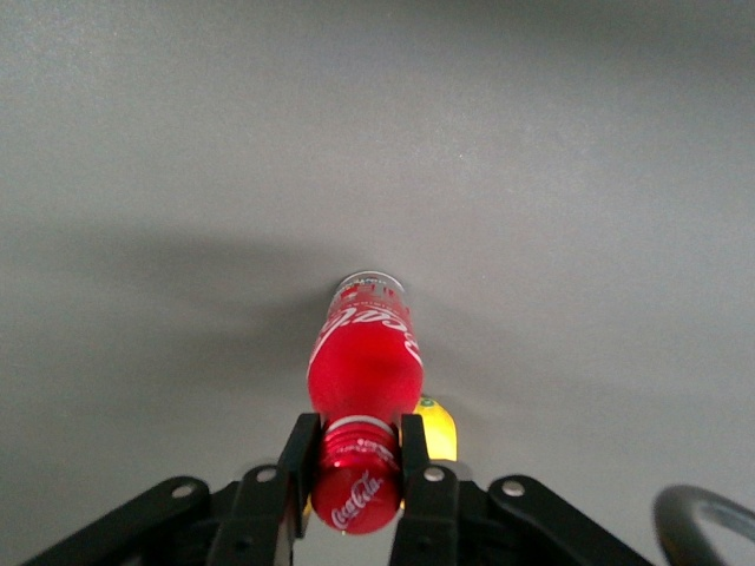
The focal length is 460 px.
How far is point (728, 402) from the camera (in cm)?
32.9
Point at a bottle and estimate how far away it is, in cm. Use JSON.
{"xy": [366, 362], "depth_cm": 17.7}
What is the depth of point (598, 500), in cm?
34.3
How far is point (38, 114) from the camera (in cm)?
26.2
